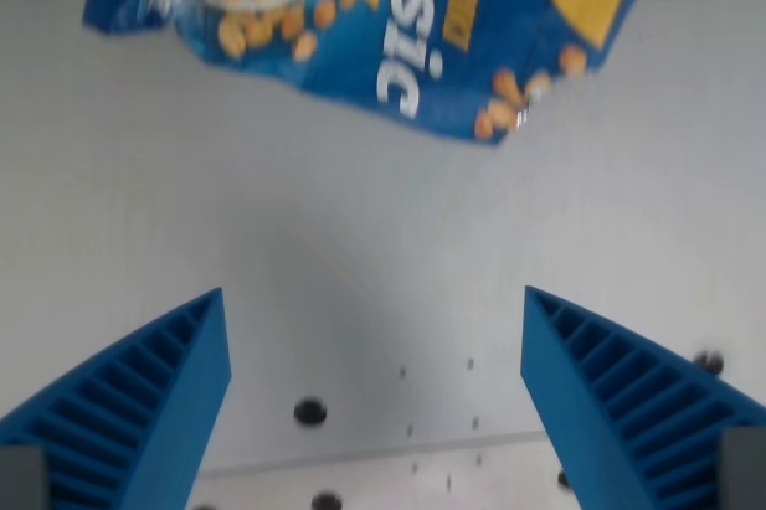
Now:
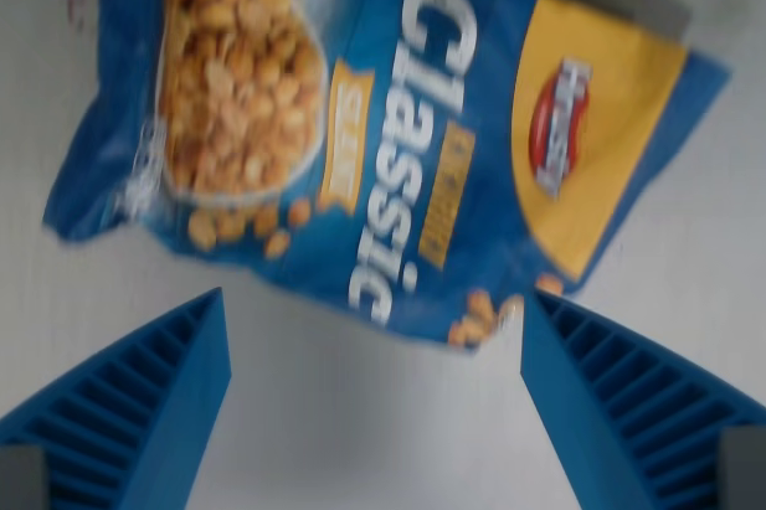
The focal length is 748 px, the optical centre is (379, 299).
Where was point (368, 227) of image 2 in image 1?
[392, 19]
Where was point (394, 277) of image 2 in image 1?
[420, 67]
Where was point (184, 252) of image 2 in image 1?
[215, 60]
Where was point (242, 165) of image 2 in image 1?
out of view
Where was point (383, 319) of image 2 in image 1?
[411, 113]
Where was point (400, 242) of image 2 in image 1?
[424, 30]
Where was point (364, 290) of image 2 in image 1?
[391, 84]
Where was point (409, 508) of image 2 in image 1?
[445, 325]
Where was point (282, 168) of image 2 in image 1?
out of view
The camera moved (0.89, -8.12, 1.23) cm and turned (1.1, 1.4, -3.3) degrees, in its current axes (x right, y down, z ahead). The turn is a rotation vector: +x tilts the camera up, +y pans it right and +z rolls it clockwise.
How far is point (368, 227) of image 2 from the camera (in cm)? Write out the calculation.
Same point in image 1: (392, 19)
Lens distortion: small
Corrected for the turn = (392, 19) rotated by (-1.1, -1.4, 3.3) degrees = (389, 36)
Disparity in y = 36 - 227 = -191 px
Pixels from centre = 36 - 299 = -263 px
Depth = (focal length * move down - pixels from centre * move ahead) / disparity = (748 * (-8.12) - (-263) * 1.23) / (-191) = (-6073.76 - (-323.49)) / (-191) = -5750.27 / (-191) = 30.1 cm
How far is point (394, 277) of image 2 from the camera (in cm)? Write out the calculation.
Same point in image 1: (420, 67)
Lens distortion: small
Corrected for the turn = (420, 67) rotated by (-1.1, -1.4, 3.3) degrees = (414, 85)
Disparity in y = 85 - 277 = -192 px
Pixels from centre = 85 - 299 = -214 px
Depth = (focal length * move down - pixels from centre * move ahead) / disparity = (748 * (-8.12) - (-214) * 1.23) / (-192) = (-6073.76 - (-263.22)) / (-192) = -5810.54 / (-192) = 30.3 cm
